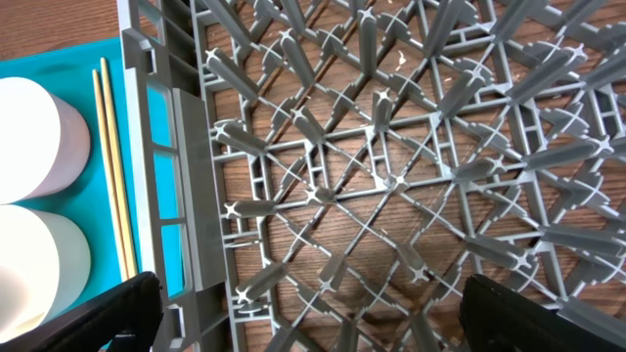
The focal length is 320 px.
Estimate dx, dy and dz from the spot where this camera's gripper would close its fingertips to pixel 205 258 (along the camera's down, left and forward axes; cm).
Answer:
(2.9, 8.0, 14.8)

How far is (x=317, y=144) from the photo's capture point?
10.48 inches

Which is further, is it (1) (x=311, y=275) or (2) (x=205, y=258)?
(1) (x=311, y=275)

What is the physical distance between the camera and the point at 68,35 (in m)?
0.354

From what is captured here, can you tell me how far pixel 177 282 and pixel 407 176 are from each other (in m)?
0.230

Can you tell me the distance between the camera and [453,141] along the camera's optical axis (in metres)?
0.250

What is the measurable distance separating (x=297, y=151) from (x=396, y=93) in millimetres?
97

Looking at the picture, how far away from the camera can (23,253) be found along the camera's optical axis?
33.0cm

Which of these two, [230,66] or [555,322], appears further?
[230,66]

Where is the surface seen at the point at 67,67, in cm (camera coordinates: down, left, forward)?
(-11.8, 26.8, 34.7)

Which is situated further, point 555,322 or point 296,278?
point 296,278

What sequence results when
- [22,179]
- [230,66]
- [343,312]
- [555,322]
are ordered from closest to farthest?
[555,322], [230,66], [343,312], [22,179]

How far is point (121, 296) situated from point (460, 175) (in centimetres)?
22.8

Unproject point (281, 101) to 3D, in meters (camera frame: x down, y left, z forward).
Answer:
(-0.068, 0.027, 0.292)

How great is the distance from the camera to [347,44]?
283 mm

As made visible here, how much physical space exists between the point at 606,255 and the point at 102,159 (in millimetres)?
441

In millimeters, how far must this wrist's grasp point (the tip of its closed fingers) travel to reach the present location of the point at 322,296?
189

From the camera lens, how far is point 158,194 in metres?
0.309

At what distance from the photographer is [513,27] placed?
0.765 feet

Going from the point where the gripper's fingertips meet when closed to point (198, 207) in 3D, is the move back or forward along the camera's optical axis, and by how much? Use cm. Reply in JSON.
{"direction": "forward", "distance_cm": 15.3}

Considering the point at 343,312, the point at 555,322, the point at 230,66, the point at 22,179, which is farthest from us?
the point at 22,179

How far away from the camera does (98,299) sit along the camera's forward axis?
0.240 feet

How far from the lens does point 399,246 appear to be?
9.73 inches

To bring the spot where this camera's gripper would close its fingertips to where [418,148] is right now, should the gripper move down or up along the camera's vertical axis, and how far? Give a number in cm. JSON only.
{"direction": "up", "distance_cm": 5.6}

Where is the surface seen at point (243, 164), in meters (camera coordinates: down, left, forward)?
(-0.009, 0.062, 0.293)

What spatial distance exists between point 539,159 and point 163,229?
0.320 metres

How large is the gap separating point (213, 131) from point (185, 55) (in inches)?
2.96
